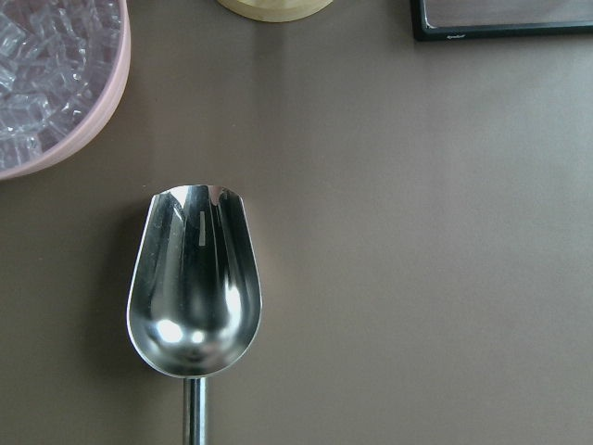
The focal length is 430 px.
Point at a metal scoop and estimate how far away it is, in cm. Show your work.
Position in the image: (195, 301)
Edge pixels: (129, 299), (256, 327)
Size in the image = √((256 − 129)² + (327 − 299)²) = 130 px
Physical size ≈ 9.7 cm
Depth = focal length × physical size / size in the image = 430 × 9.7 / 130 = 32.1 cm
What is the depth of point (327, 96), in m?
0.373
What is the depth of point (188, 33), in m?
0.364
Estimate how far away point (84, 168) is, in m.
0.353
